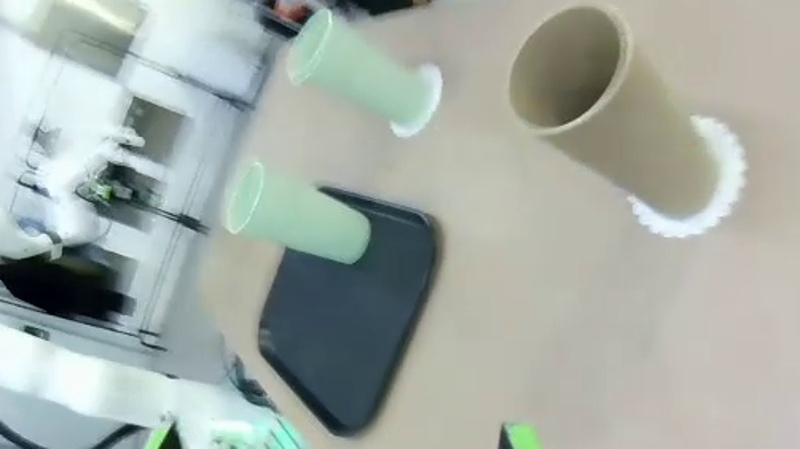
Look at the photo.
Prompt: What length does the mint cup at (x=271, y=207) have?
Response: Roughly 17.1 centimetres.

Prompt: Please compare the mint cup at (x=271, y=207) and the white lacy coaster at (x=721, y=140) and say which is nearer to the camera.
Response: The white lacy coaster.

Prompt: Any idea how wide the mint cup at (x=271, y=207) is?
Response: Roughly 7.3 centimetres.

